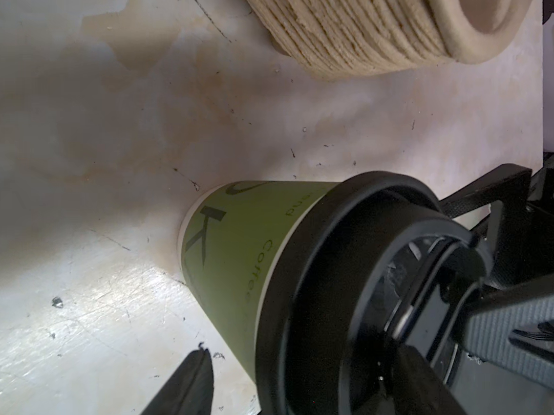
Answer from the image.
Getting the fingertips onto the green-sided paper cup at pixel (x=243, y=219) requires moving 1.9 cm to the left, 1.6 cm up and 4.6 cm forward.
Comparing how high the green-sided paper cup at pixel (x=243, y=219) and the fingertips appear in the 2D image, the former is higher.
